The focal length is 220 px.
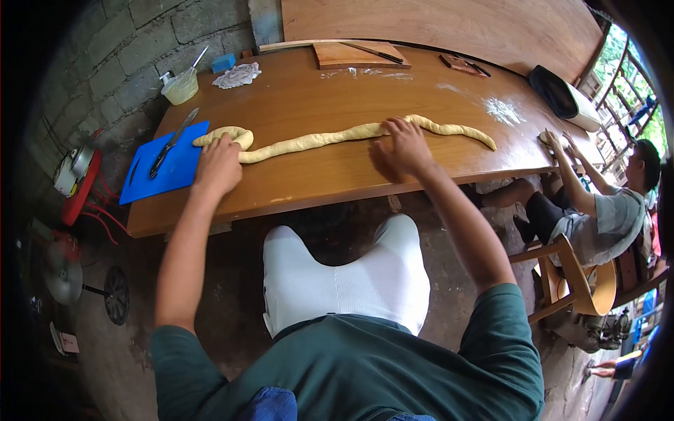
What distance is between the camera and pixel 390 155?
0.43m

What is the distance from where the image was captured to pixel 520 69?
858mm

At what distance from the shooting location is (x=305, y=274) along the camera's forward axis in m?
0.58

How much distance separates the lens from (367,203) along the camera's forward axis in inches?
51.22

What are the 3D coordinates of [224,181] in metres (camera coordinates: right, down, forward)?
(-0.216, -0.053, 0.337)

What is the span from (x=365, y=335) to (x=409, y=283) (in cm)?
24.2

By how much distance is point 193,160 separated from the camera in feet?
1.47

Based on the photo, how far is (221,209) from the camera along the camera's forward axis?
0.42m

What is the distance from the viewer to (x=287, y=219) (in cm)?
118.8

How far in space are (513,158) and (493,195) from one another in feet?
1.92

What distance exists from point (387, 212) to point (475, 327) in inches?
41.77

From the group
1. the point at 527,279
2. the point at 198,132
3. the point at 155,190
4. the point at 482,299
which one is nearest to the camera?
the point at 482,299

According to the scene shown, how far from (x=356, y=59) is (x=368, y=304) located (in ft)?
2.72

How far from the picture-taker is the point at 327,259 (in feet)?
3.86

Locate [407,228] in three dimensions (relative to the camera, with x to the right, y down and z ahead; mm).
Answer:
(196, 54, 678)

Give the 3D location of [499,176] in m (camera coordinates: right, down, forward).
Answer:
(0.450, -0.103, 0.516)

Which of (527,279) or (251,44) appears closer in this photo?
(251,44)

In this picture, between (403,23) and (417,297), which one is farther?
(403,23)

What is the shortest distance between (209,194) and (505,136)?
0.88m

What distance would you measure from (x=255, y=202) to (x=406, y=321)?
1.537 ft

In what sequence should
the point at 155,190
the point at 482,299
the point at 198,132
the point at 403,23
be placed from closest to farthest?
the point at 482,299 < the point at 155,190 < the point at 198,132 < the point at 403,23

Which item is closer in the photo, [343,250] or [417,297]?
[417,297]

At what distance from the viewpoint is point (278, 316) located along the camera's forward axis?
0.51 metres
